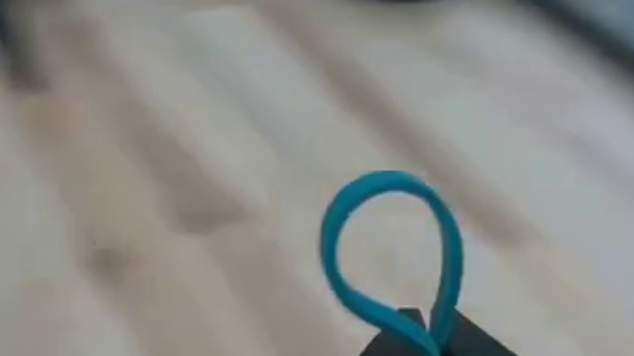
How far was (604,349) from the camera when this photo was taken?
267mm

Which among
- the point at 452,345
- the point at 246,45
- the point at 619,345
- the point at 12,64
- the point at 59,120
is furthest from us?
the point at 246,45

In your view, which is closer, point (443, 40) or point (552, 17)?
point (443, 40)

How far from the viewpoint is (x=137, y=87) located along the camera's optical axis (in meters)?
0.367

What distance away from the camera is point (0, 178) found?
0.306 m

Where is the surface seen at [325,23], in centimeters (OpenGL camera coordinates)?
(0.7, 10.9, -44.4)

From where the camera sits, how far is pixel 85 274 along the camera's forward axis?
10.66 inches

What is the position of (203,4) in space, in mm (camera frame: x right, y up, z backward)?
(-77, 119, -441)

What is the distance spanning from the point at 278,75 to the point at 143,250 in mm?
155

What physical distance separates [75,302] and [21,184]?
0.252 feet

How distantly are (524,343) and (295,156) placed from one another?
0.155 m

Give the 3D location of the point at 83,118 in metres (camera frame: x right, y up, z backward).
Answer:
(-0.125, 0.031, -0.343)

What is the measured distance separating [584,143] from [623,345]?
0.149 m

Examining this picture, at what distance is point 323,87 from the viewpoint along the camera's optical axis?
388 millimetres

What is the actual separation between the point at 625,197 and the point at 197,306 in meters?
0.249

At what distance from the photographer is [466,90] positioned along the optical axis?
402mm

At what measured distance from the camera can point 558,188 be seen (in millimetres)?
343

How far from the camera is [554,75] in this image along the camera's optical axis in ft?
1.405

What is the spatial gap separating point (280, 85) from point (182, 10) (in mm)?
101

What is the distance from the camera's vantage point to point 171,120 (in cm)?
35.0

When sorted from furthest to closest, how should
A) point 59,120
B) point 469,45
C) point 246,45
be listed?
point 469,45 > point 246,45 > point 59,120

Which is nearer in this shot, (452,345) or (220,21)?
(452,345)

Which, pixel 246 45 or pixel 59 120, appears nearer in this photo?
pixel 59 120
